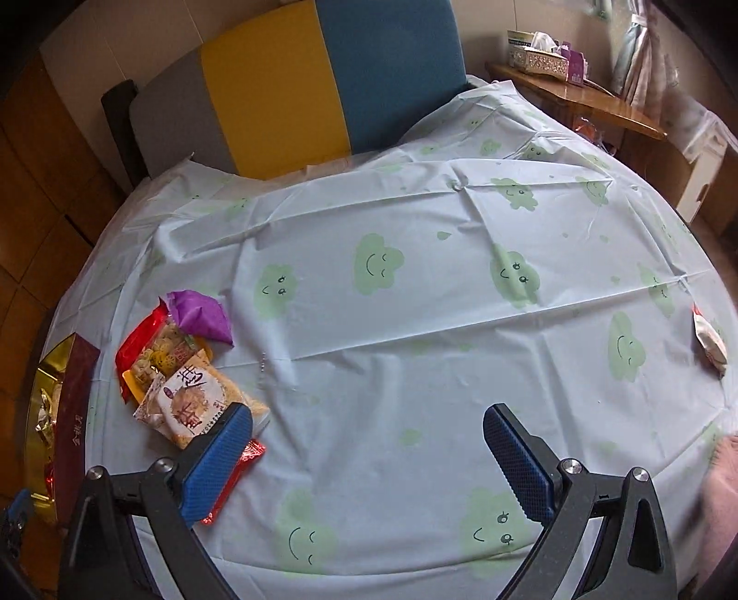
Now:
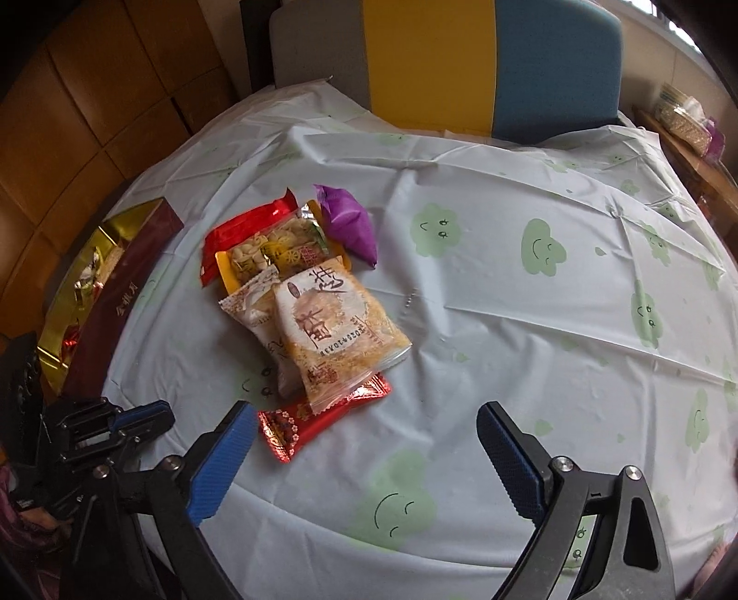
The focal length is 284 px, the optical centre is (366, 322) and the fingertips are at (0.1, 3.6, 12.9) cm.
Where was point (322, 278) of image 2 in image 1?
[186, 376]
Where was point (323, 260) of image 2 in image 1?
[190, 357]
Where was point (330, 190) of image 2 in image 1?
[178, 295]
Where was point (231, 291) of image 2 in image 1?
[140, 402]
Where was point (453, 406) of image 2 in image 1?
[319, 444]
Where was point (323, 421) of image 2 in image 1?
[224, 486]
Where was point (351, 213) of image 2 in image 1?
[194, 311]
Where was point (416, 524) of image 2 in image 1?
[326, 549]
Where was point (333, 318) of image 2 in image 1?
[200, 406]
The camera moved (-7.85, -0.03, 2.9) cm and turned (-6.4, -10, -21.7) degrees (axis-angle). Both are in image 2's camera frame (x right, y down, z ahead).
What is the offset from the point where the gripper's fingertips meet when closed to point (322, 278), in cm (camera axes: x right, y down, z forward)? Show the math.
Match in image 1: (186, 376)
Lens distortion: too large to triangulate
Depth ≈ 17.6 cm
Right of the camera = (x − centre x) × depth / focal length = (322 − 366) × 17.6 / 284 = -2.7 cm
Down from the camera = (y − centre y) × depth / focal length = (278 − 322) × 17.6 / 284 = -2.7 cm
From the fingertips = (right, down, depth) − fingertips = (-2.7, -2.7, 17.6) − (0.1, 3.6, 12.9) = (-2.8, -6.3, 4.7) cm
Between the fingers? no
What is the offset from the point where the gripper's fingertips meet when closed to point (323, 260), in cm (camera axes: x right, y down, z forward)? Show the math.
Match in image 1: (190, 357)
Lens distortion: too large to triangulate
Depth ≈ 21.2 cm
Right of the camera = (x − centre x) × depth / focal length = (323 − 366) × 21.2 / 284 = -3.2 cm
Down from the camera = (y − centre y) × depth / focal length = (260 − 322) × 21.2 / 284 = -4.6 cm
From the fingertips = (right, down, depth) − fingertips = (-3.2, -4.6, 21.2) − (0.1, 3.6, 12.9) = (-3.3, -8.2, 8.3) cm
Between the fingers? no
